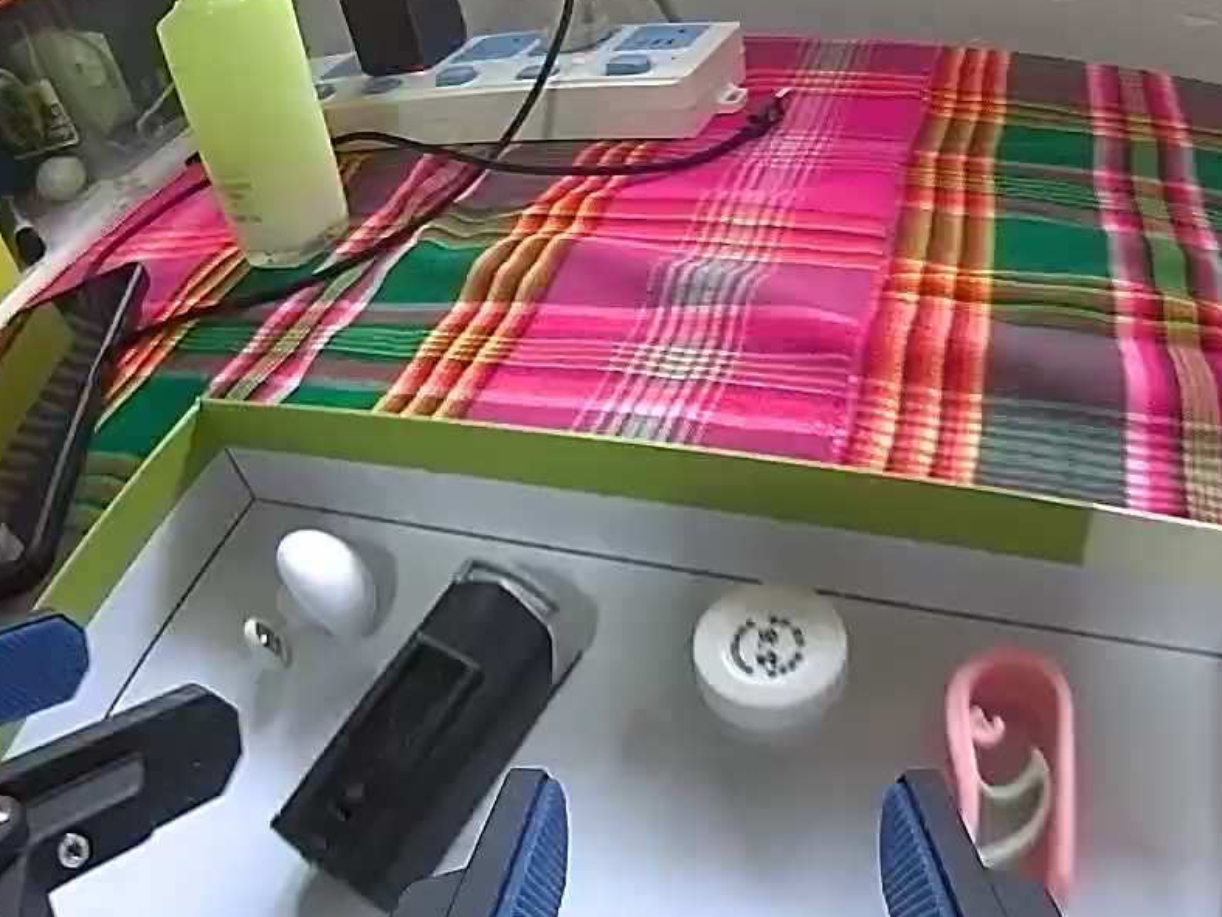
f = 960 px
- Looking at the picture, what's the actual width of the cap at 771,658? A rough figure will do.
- 3 centimeters
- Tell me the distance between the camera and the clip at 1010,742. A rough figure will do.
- 15 centimeters
